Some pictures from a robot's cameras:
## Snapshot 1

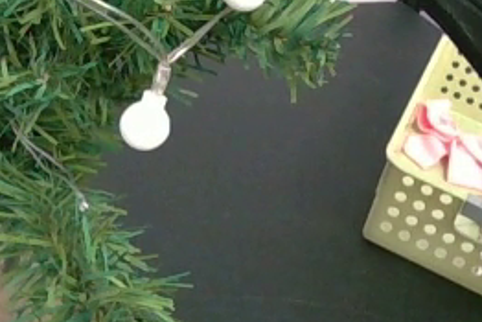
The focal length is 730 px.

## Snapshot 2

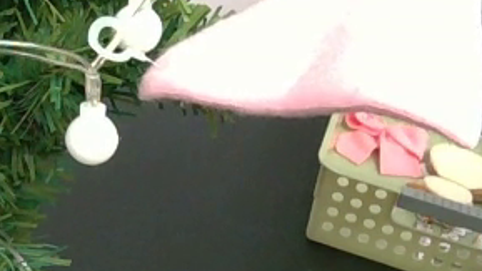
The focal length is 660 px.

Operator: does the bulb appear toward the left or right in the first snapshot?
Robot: Left.
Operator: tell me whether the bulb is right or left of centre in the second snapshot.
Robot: Left.
